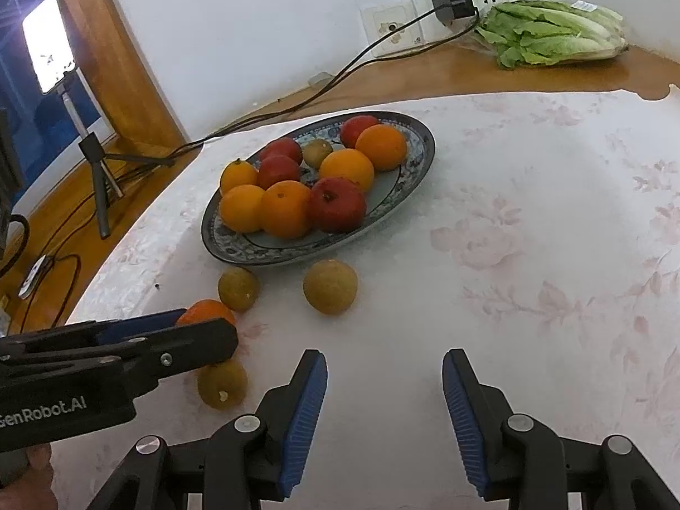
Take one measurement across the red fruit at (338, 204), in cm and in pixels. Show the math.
True size ≈ 3.0 cm
Edges: (308, 204), (365, 204)
Size in the image = 365 − 308 = 57 px
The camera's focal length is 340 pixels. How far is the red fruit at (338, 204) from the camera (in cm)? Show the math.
Depth = focal length × true size ÷ size in the image = 340 × 3.0 ÷ 57 = 17.9 cm
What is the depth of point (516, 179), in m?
0.196
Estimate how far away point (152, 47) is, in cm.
33.8
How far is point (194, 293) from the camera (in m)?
0.205
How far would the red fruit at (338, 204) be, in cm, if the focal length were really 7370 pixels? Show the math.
Depth = focal length × true size ÷ size in the image = 7370 × 3.0 ÷ 57 = 387.9 cm
